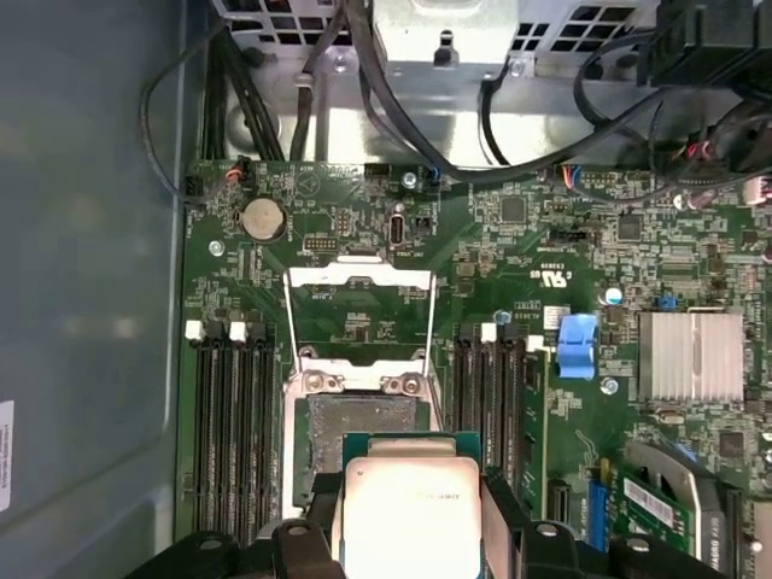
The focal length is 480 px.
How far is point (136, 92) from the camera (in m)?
0.191
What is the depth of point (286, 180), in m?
0.238
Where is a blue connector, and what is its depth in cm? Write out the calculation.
Location: (579, 344)
Edges: (575, 377), (577, 313)
Size in the image = √((577 - 575)² + (377 - 313)²) = 64 px
Actual size ≈ 3.1 cm
Distance from the camera = focal length · actual size / size in the image = 480 · 3.1 / 64 = 23.2 cm
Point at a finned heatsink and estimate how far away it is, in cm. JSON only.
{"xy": [690, 355], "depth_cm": 22.2}
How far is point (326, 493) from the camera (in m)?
0.136
